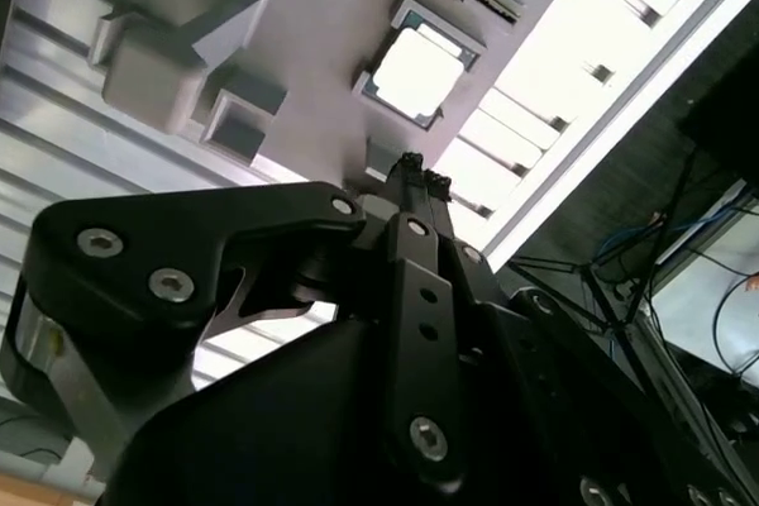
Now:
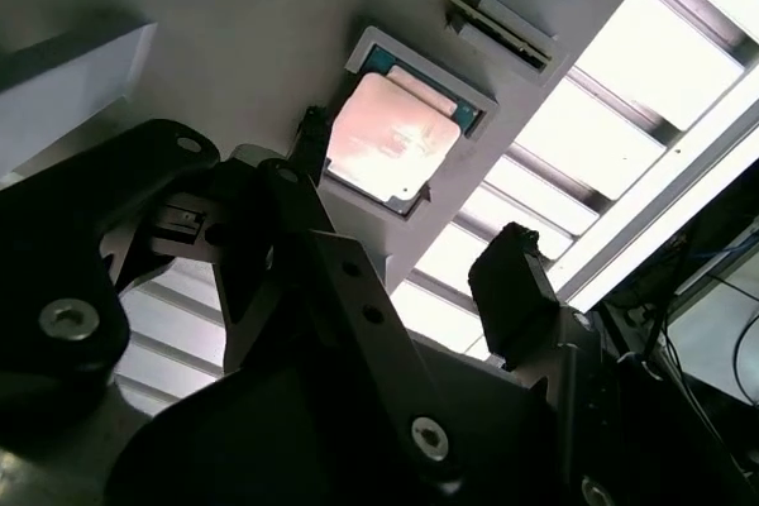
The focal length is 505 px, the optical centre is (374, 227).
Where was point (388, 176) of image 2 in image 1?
[415, 99]
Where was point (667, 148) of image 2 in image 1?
[603, 84]
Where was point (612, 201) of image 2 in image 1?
[568, 123]
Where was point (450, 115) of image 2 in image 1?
[457, 57]
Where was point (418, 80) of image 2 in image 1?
[437, 33]
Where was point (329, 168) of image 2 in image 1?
[377, 94]
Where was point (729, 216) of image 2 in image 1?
[706, 194]
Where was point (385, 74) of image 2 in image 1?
[416, 29]
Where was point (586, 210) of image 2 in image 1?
[551, 130]
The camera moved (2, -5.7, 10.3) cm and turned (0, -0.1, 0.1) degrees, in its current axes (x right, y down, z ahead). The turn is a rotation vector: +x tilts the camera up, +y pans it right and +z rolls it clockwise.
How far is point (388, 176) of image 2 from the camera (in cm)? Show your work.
In image 1: (415, 99)
Lens distortion: small
With the camera's turn undone = (415, 99) rotated by (0, 0.1, -0.1) degrees = (416, 99)
Shift in y = 99 - 176 = -77 px
Pixels from centre = 99 - 227 = -128 px
Depth = (focal length * move down - pixels from centre * move ahead) / shift = (505 * (-5.7) - (-128) * 10.3) / (-77) = (-2878.5 - (-1318.4)) / (-77) = -1560.1 / (-77) = 20.3 cm
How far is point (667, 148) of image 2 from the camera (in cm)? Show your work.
In image 1: (603, 84)
Lens distortion: small
With the camera's turn undone = (603, 84) rotated by (0, 0.1, -0.1) degrees = (604, 83)
Shift in y = 83 - 148 = -65 px
Pixels from centre = 83 - 227 = -144 px
Depth = (focal length * move down - pixels from centre * move ahead) / shift = (505 * (-5.7) - (-144) * 10.3) / (-65) = (-2878.5 - (-1483.2)) / (-65) = -1395.3 / (-65) = 21.5 cm
